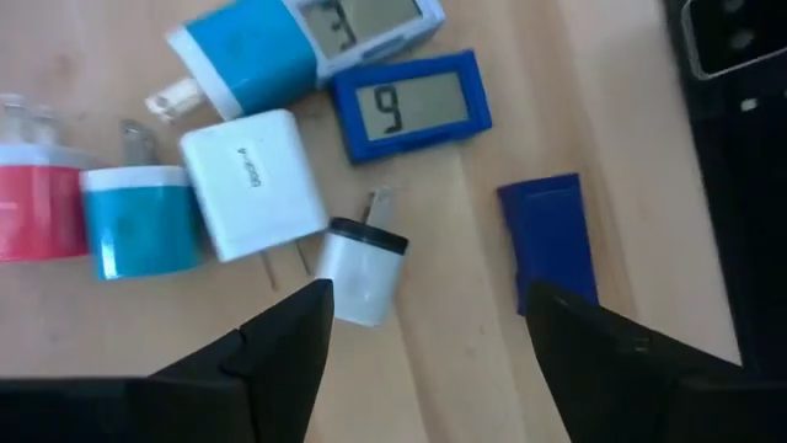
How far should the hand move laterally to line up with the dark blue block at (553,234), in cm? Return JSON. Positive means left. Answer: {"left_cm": -6}
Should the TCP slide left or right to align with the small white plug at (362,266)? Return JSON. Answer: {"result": "left"}
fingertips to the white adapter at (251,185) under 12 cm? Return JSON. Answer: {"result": true}
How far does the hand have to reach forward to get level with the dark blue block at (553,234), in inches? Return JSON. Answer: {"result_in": 3}
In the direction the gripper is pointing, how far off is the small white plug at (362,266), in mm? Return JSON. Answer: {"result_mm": 27}
